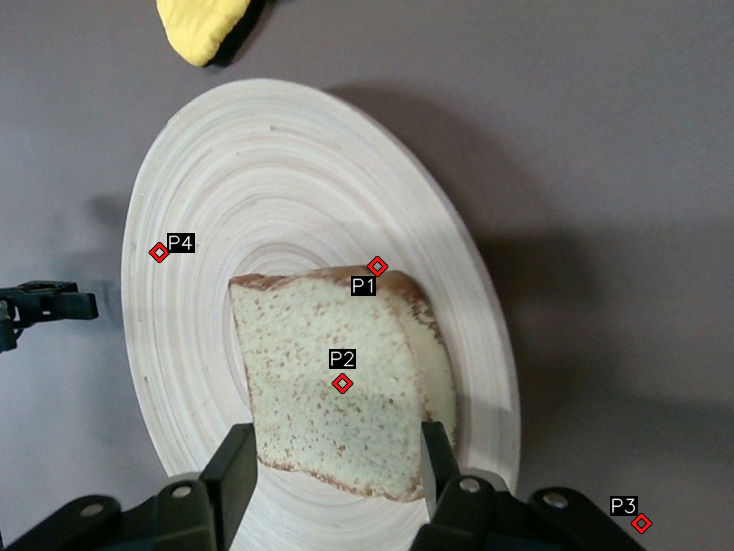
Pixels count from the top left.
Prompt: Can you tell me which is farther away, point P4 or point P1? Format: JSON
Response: {"estimate": "point P4"}

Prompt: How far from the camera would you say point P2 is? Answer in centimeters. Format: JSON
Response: {"estimate_cm": 20.7}

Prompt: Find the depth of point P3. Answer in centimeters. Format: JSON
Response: {"estimate_cm": 17.9}

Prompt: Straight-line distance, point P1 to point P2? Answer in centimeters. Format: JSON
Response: {"estimate_cm": 5.6}

